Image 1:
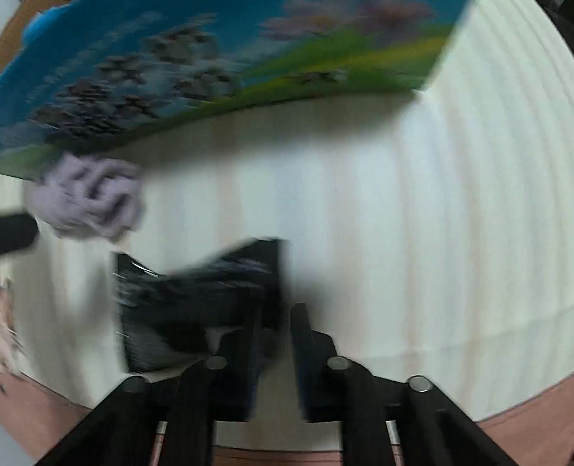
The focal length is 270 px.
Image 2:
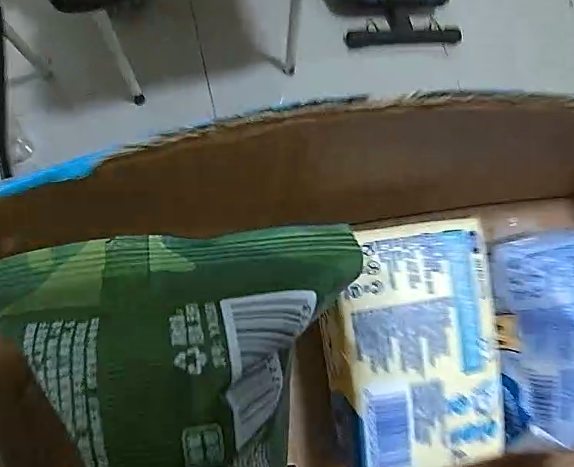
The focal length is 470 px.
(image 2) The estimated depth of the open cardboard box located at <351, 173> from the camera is 0.138 m.
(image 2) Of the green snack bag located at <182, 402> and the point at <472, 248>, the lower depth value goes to the green snack bag located at <182, 402>.
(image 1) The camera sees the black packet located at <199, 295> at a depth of 0.125 m.
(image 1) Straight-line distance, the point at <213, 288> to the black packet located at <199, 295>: 0.008 m.
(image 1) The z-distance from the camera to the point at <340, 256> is 0.135 m.
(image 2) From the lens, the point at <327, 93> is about 0.994 m away.
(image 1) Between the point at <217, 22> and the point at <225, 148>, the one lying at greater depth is the point at <225, 148>.
